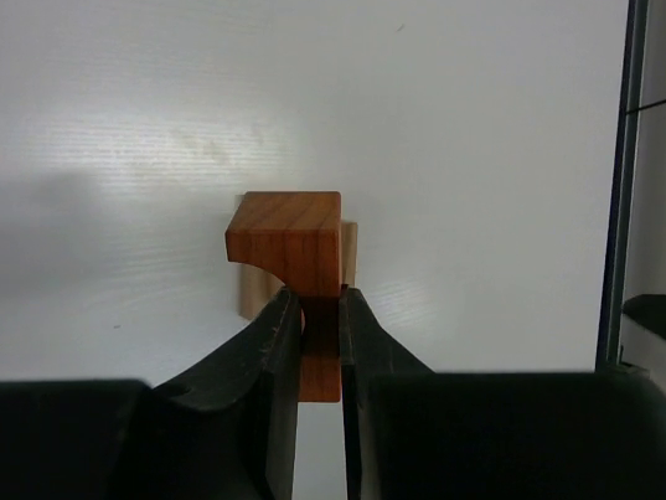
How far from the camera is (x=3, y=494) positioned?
0.030 metres

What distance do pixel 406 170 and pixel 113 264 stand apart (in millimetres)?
255

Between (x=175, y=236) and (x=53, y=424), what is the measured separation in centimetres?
30.0

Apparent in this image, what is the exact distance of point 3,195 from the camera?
0.260 m

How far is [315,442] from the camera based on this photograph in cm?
42.0

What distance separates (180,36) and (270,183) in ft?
0.370

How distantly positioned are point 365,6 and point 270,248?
320 millimetres

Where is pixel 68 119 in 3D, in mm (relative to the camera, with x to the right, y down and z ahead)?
(-149, -74, 273)

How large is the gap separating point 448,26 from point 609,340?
0.630m

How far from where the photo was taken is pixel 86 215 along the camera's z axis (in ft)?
0.938

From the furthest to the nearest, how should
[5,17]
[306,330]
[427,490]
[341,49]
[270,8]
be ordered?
[341,49]
[270,8]
[5,17]
[306,330]
[427,490]

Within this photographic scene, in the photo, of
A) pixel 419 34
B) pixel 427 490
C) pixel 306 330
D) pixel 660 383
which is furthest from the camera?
pixel 660 383

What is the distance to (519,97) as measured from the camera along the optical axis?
51.8 centimetres

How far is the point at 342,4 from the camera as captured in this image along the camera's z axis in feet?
1.207

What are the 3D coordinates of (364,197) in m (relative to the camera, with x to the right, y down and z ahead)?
(0.026, -0.044, 0.411)

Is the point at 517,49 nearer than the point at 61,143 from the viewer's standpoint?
No

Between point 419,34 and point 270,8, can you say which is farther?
point 419,34

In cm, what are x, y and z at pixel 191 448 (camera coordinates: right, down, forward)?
(-1.4, 2.0, 5.0)

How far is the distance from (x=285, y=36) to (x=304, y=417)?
299 mm

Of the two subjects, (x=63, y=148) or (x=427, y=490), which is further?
(x=63, y=148)

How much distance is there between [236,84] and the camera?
1.075ft

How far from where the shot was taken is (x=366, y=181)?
409mm

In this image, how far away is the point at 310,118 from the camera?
36.7 cm
